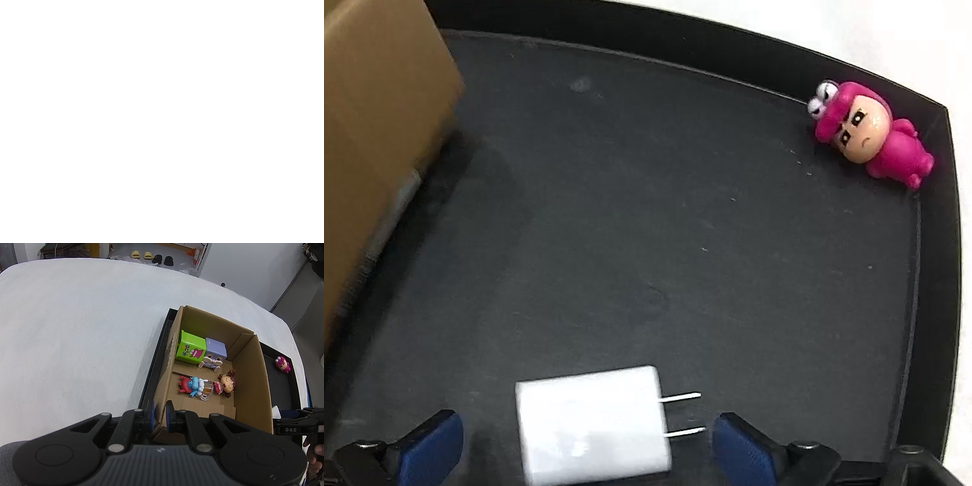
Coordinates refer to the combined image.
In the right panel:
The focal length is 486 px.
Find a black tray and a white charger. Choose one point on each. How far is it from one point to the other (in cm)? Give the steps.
Black tray: pixel (703, 212), depth: about 19.3 cm
White charger: pixel (592, 436), depth: about 14.6 cm
Offset in the image plane: about 9.1 cm
Depth offset = 19.3 - 14.6 = 4.7 cm
Distance = sqrt(offset in the image plane^2 + depth offset^2) = sqrt(9.1^2 + 4.7^2) = 10.2 cm
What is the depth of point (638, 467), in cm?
14.4
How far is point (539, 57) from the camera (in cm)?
23.4
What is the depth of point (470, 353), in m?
0.178
